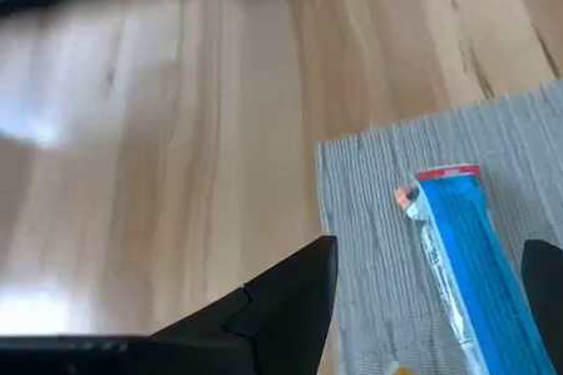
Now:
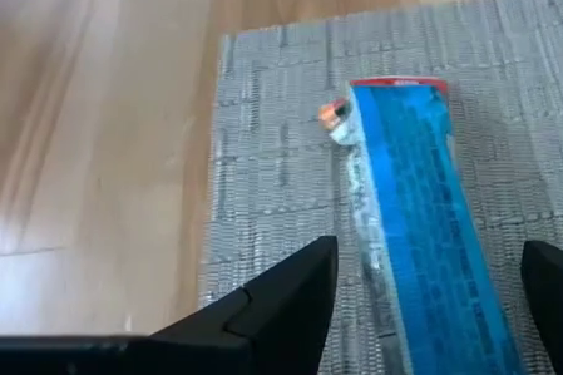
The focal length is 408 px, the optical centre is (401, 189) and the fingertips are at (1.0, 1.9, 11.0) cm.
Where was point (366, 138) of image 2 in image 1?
[434, 216]
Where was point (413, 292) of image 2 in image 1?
[478, 315]
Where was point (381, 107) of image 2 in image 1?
[440, 193]
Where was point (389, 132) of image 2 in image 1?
[448, 211]
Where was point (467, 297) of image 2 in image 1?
[511, 315]
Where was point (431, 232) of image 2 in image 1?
[485, 275]
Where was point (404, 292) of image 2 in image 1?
[473, 315]
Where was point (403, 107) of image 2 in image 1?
[454, 193]
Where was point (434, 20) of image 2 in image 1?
[464, 120]
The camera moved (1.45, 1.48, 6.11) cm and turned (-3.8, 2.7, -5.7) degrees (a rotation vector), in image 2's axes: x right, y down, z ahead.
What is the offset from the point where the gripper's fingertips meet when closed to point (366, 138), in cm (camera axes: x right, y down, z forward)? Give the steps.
Same point in image 1: (434, 216)
Lens distortion: small
With the camera's turn undone = (434, 216) rotated by (3.8, -2.7, 5.7) degrees = (413, 191)
Disparity in y = 191 - 138 = 53 px
Pixels from centre = 191 - 189 = 2 px
Depth = (focal length × move down - pixels from centre × move ahead) / disparity = (408 × 1.48 - 2 × 6.11) / 53 = (603.84 - 12.22) / 53 = 591.62 / 53 = 11.2 cm
Right of the camera = (x - centre x) × depth / focal length = (366 - 401) × 11.2 / 408 = -1.0 cm
Down from the camera = (y - centre y) × depth / focal length = (138 - 189) × 11.2 / 408 = -1.4 cm
Offset = (right, down, depth) - fingertips = (-1.0, -1.4, 11.2) - (1.0, 1.9, 11.0) = (-2.0, -3.3, 0.2) cm
Between the fingers? no
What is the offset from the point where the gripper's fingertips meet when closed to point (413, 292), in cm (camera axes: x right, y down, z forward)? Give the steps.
Same point in image 1: (478, 315)
Lens distortion: small
With the camera's turn undone = (478, 315) rotated by (3.8, -2.7, 5.7) degrees = (446, 291)
Disparity in x = 446 - 413 = 33 px
Pixels from centre = 446 - 401 = 45 px
Depth = (focal length × move right - pixels from centre × move ahead) / disparity = (408 × 1.45 - 45 × 6.11) / 33 = (591.6 - 274.95) / 33 = 316.65 / 33 = 9.6 cm
Right of the camera = (x - centre x) × depth / focal length = (413 - 401) × 9.6 / 408 = 0.3 cm
Down from the camera = (y - centre y) × depth / focal length = (292 - 189) × 9.6 / 408 = 2.4 cm
Offset = (right, down, depth) - fingertips = (0.3, 2.4, 9.6) - (1.0, 1.9, 11.0) = (-0.7, 0.5, -1.4) cm
Between the fingers? yes
